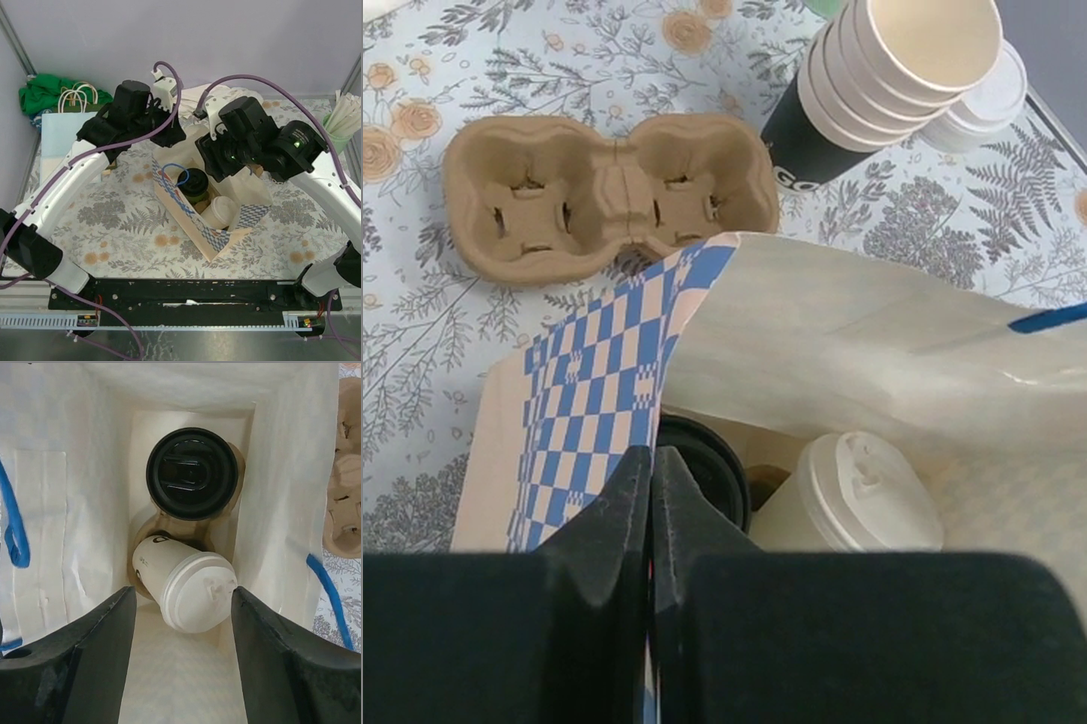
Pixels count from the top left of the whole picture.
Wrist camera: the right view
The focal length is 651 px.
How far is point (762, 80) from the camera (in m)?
0.53
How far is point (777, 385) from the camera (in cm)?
30.1
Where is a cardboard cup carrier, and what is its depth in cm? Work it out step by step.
Pixel: (611, 197)
Opposite edges: (446, 203), (777, 194)
Apparent span = sqrt((777 - 446)^2 + (203 - 194)^2) = 331 px
True span ≈ 21.6 cm
Depth = focal length * true span / apparent span = 651 * 21.6 / 331 = 42.5 cm
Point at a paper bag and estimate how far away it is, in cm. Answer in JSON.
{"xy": [925, 345], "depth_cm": 23.9}
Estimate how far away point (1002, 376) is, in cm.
25.8
